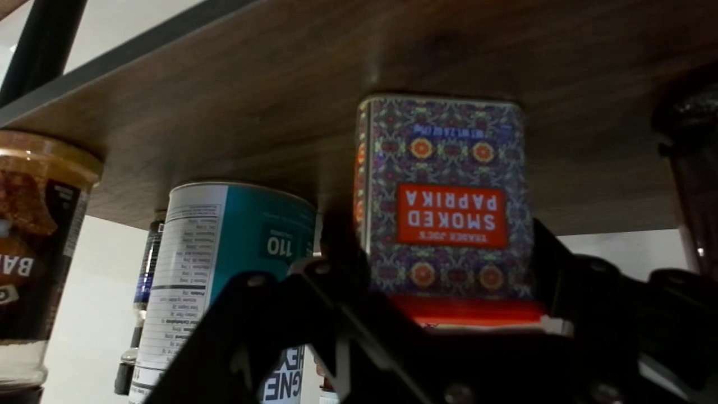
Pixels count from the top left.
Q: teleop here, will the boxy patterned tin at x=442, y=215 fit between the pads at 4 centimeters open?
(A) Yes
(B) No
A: (B) No
